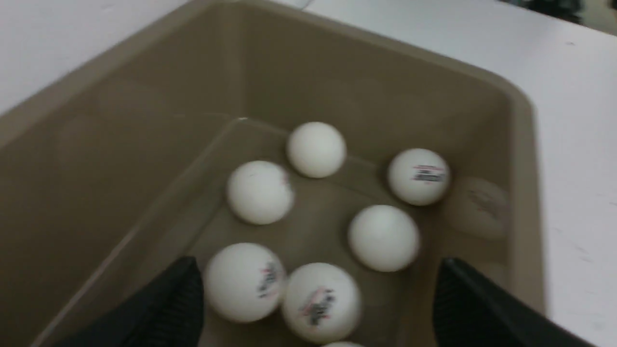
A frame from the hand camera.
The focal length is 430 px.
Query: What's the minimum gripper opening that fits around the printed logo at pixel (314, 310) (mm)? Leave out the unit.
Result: 12
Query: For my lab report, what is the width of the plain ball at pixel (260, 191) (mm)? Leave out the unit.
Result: 41
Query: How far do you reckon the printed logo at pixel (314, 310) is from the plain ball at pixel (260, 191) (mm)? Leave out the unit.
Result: 80
